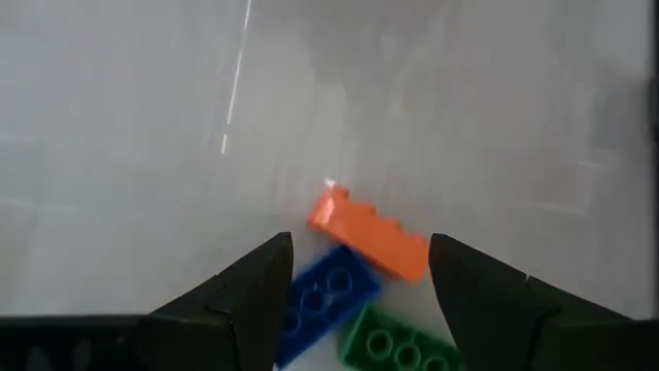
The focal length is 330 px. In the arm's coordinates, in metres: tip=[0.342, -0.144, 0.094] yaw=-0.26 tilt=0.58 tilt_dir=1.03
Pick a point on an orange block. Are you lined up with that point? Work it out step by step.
Orange block: pixel (344, 217)
Spot straight below the gripper: (331, 251)
Offset right in the picture ~ 0.005 m
Offset up in the picture ~ 0.016 m
Picture right, in the arm's axes = (cos(yaw), sin(yaw)) = (cos(-0.26), sin(-0.26)) = (0.966, -0.257)
Picture up, in the arm's axes = (-sin(yaw), cos(yaw)) = (0.257, 0.966)
Move = offset right * picture right + offset up * picture up = 0.005 * (0.966, -0.257) + 0.016 * (0.257, 0.966) = (0.009, 0.014) m
Target = tip + move = (0.342, -0.144) + (0.009, 0.014) = (0.351, -0.130) m
Distance to move = sqrt(0.009**2 + 0.014**2) = 0.017 m
Lined up (within 0.02 m)? 0.017 < 0.02, so yes
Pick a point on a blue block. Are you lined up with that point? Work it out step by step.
Blue block: pixel (333, 289)
Spot straight below the gripper: (331, 251)
Offset right in the picture ~ 0.001 m
Offset up in the picture ~ -0.018 m
Picture right, in the arm's axes = (cos(yaw), sin(yaw)) = (cos(-0.26), sin(-0.26)) = (0.966, -0.257)
Picture up, in the arm's axes = (-sin(yaw), cos(yaw)) = (0.257, 0.966)
Move = offset right * picture right + offset up * picture up = 0.001 * (0.966, -0.257) + (-0.018) * (0.257, 0.966) = (-0.004, -0.018) m
Target = tip + move = (0.342, -0.144) + (-0.004, -0.018) = (0.338, -0.162) m
Distance to move = sqrt((-0.004)**2 + (-0.018)**2) = 0.018 m
Lined up (within 0.02 m)? 0.018 < 0.02, so yes
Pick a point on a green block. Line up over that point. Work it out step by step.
Green block: pixel (383, 345)
Spot straight below the gripper: (331, 251)
Offset right in the picture ~ 0.027 m
Offset up in the picture ~ -0.047 m
Picture right, in the arm's axes = (cos(yaw), sin(yaw)) = (cos(-0.26), sin(-0.26)) = (0.966, -0.257)
Picture up, in the arm's axes = (-sin(yaw), cos(yaw)) = (0.257, 0.966)
Move = offset right * picture right + offset up * picture up = 0.027 * (0.966, -0.257) + (-0.047) * (0.257, 0.966) = (0.014, -0.052) m
Target = tip + move = (0.342, -0.144) + (0.014, -0.052) = (0.356, -0.196) m
Distance to move = sqrt(0.014**2 + (-0.052)**2) = 0.054 m
Lined up before the move (within 0.02 m)? 0.054 >= 0.02, so no
